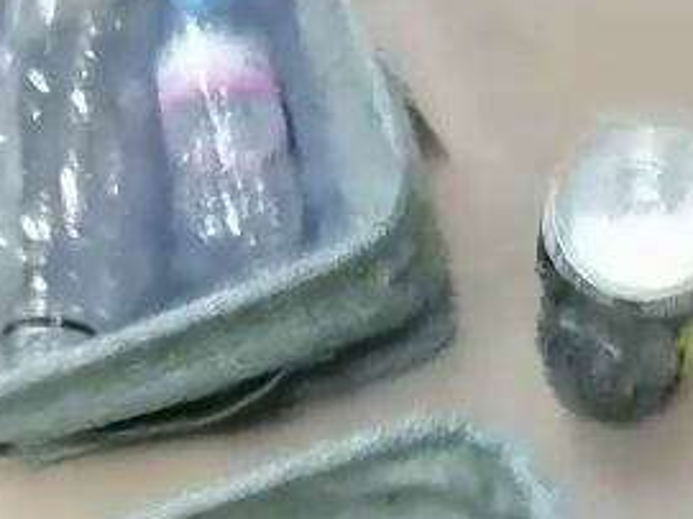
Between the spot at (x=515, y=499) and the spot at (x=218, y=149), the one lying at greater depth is the spot at (x=218, y=149).
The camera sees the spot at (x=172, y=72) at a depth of 0.403m.
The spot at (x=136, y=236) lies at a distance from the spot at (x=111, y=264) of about 0.016m.
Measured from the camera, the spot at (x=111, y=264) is 0.371m away.
